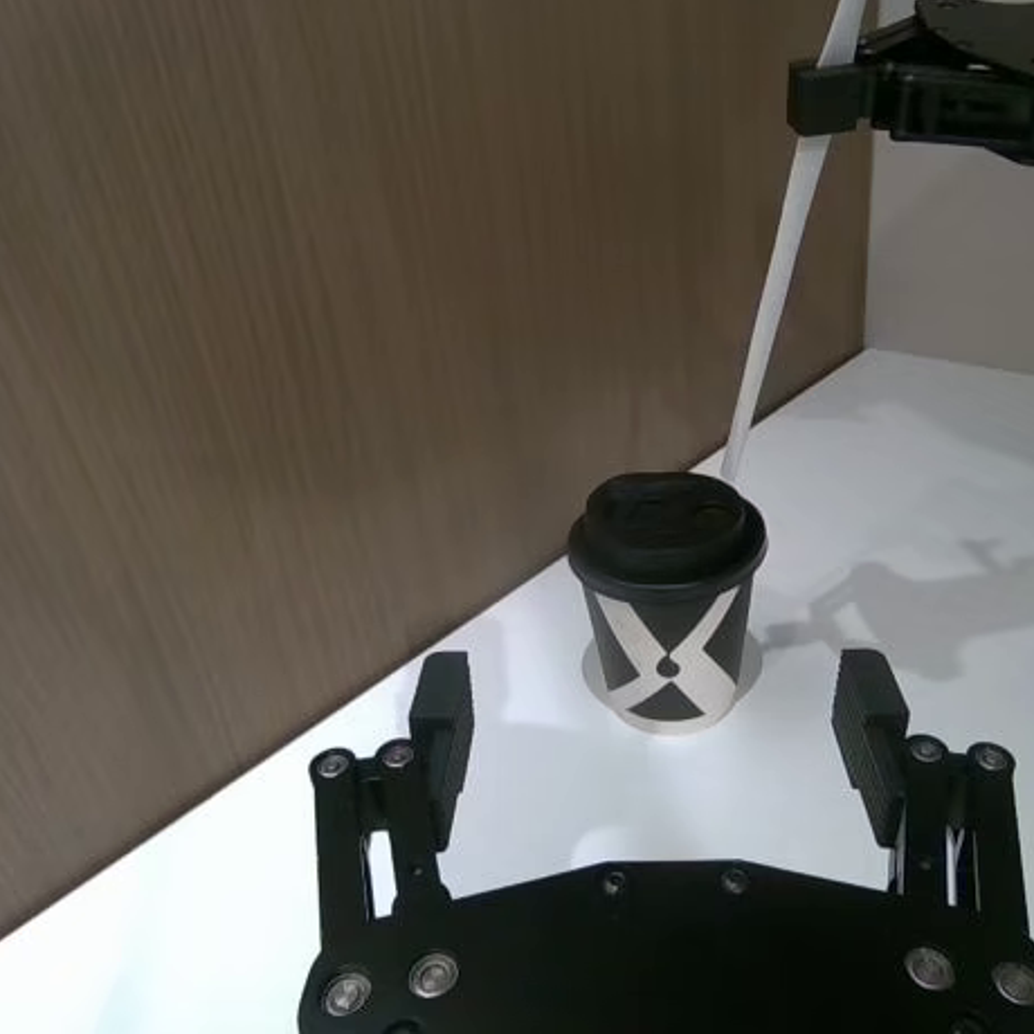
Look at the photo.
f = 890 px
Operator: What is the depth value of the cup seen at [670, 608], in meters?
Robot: around 0.373m
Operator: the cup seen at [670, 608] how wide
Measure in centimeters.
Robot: around 7.8cm
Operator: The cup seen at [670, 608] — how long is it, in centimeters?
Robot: around 12.0cm
